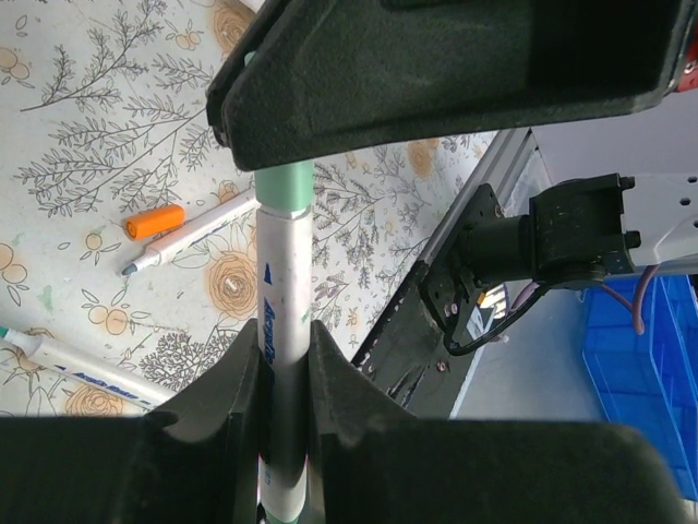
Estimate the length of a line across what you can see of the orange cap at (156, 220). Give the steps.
Real size ≈ 3.3 cm
Opposite edges: (126, 231), (185, 211)
Size in pixels = √((185 − 126)² + (231 − 211)²) = 62 px
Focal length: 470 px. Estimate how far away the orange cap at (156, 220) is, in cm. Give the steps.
Distance = focal length × real size / size in pixels = 470 × 3.3 / 62 = 25.0 cm
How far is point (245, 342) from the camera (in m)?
0.12
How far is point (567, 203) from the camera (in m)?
0.39
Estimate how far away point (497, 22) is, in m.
0.08
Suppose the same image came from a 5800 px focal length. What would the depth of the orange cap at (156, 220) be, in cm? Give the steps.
Distance = focal length × real size / size in pixels = 5800 × 3.3 / 62 = 308.7 cm
